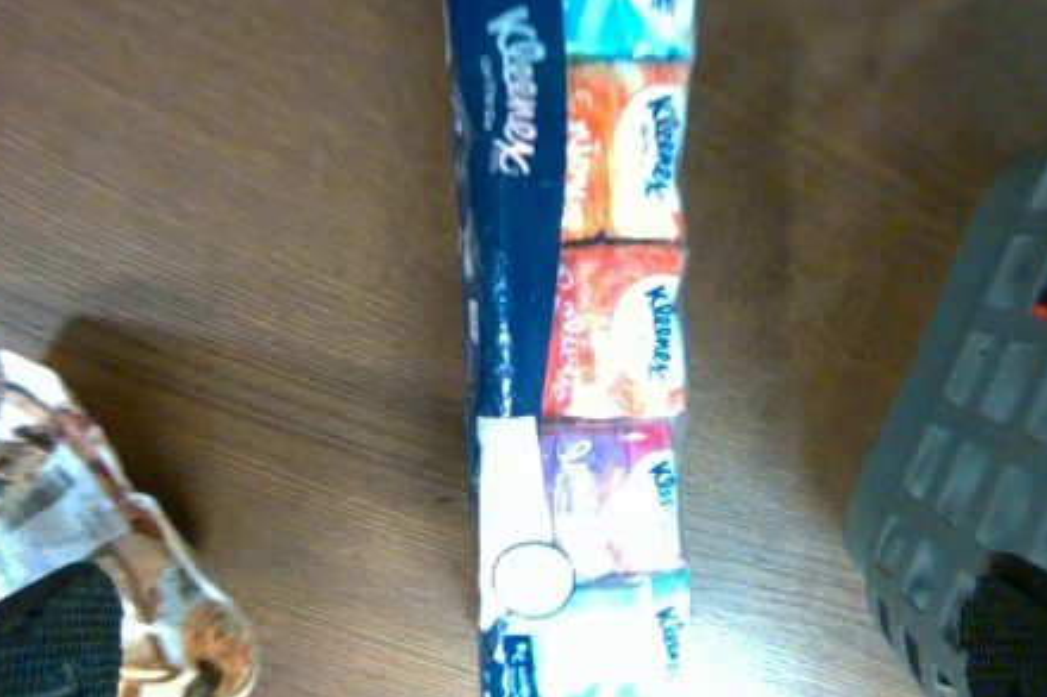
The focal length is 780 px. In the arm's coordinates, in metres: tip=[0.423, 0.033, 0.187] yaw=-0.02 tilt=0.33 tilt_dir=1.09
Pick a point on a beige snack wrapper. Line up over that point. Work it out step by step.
Beige snack wrapper: at (60, 512)
Where the gripper would land: (502, 371)
Error right in the image ≈ -0.139 m
Error up in the image ≈ -0.050 m
Image right, in the arm's axes = (cos(yaw), sin(yaw)) = (cos(-0.02), sin(-0.02)) = (1.000, -0.020)
Image up, in the arm's axes = (-sin(yaw), cos(yaw)) = (0.020, 1.000)
Move = error right · image right + error up · image up = -0.139 · (1.000, -0.020) + (-0.050) · (0.020, 1.000) = (-0.140, -0.047) m
New position = tip + move = (0.423, 0.033) + (-0.140, -0.047) = (0.283, -0.014) m
Length of the move = √((-0.140)² + (-0.047)²) = 0.148 m
Lined up to begin with (within 0.02 m)? 0.148 ≥ 0.02, so no
